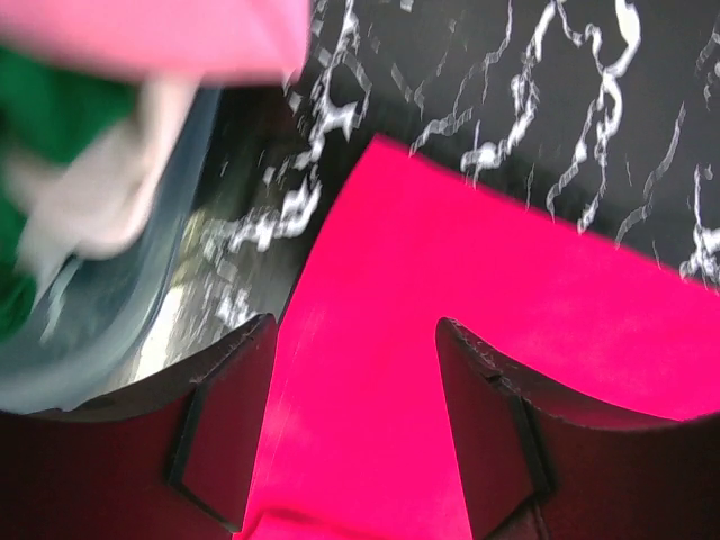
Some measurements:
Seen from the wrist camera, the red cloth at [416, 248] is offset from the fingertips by 3.2 cm to the right.
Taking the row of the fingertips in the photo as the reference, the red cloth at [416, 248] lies above it.
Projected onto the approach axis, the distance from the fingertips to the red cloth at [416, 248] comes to 8.7 cm.
